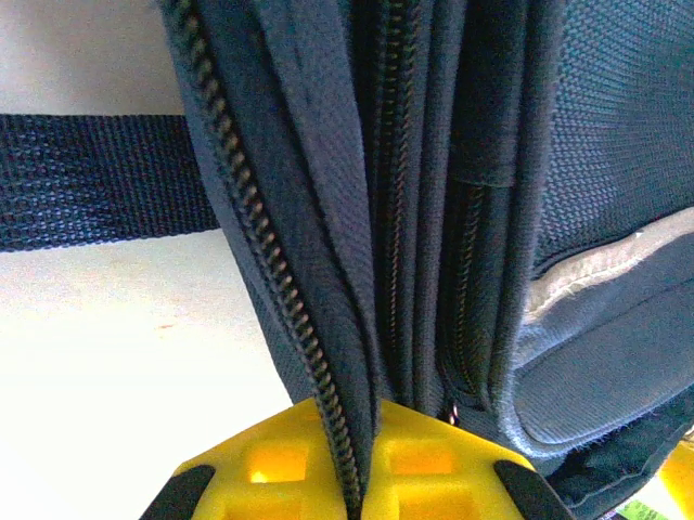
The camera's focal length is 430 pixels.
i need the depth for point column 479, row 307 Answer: 4.3 in
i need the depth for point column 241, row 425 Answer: 5.6 in
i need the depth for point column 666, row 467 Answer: 8.6 in
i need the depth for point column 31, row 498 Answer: 4.2 in
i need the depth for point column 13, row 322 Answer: 3.7 in
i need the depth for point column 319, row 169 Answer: 2.4 in
